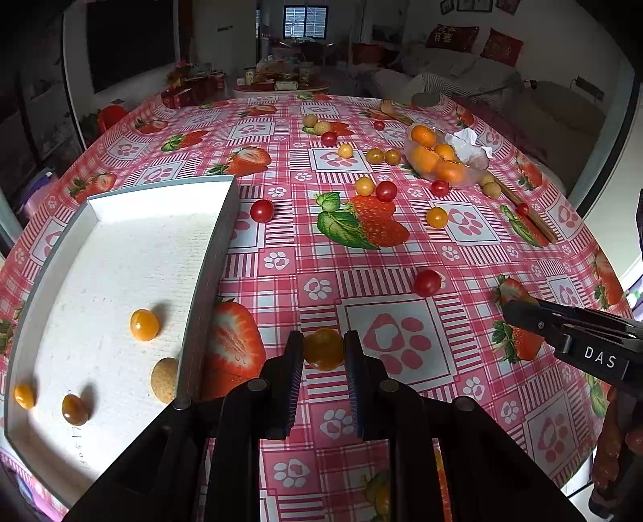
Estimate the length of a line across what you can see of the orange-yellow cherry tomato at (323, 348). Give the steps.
Physical span ≈ 2.1 cm
Edge pixels: (323, 327), (323, 371)
Span in pixels = 371 − 327 = 44 px
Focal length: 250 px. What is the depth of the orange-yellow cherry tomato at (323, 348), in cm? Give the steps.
Depth = focal length × physical span ÷ span in pixels = 250 × 2.1 ÷ 44 = 11.9 cm
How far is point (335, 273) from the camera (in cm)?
18.6
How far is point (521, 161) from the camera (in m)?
0.32
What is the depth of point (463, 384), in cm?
13.8
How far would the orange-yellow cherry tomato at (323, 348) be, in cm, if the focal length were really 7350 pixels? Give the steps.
Depth = focal length × physical span ÷ span in pixels = 7350 × 2.1 ÷ 44 = 350.8 cm
